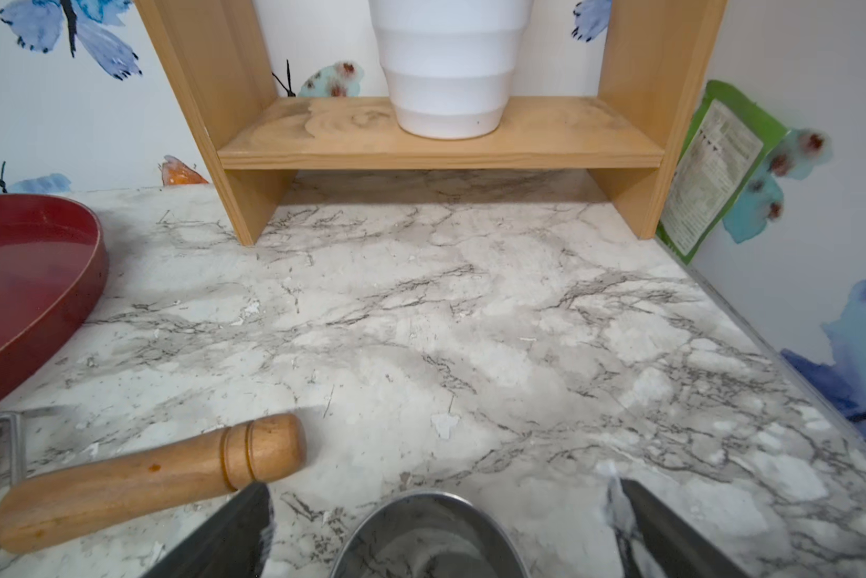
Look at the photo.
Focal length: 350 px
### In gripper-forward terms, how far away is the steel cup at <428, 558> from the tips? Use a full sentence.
In the pointing direction, the distance still to close between the jaws and the steel cup at <428, 558> is 2.7 centimetres.

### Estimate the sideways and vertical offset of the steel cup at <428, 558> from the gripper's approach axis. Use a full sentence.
Aligning the claw with the steel cup at <428, 558> in the gripper frame takes 0.3 centimetres to the left and 7.0 centimetres down.

